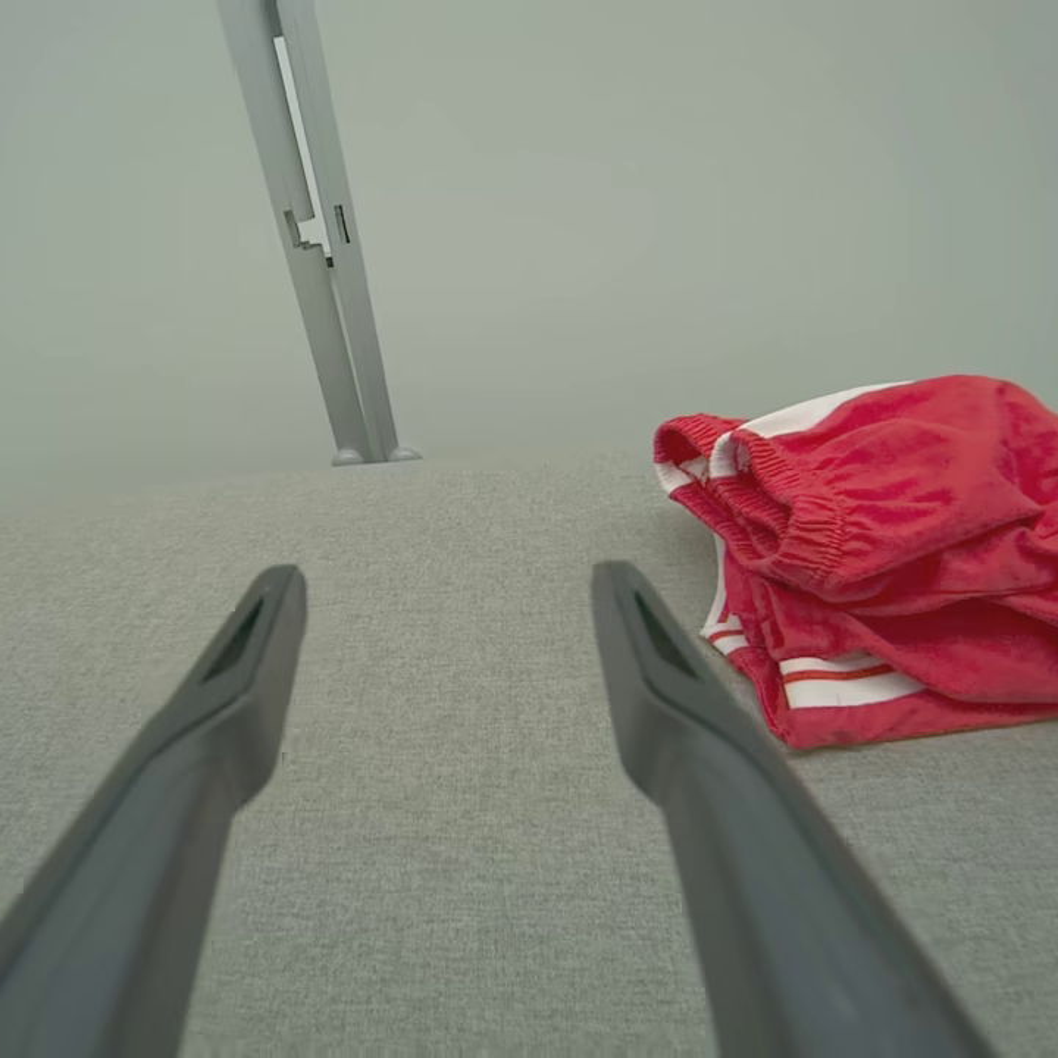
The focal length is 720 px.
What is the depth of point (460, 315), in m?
0.735
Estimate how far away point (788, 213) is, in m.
0.646
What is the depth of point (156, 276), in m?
0.764
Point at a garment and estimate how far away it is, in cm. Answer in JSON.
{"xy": [974, 582], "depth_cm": 23.3}
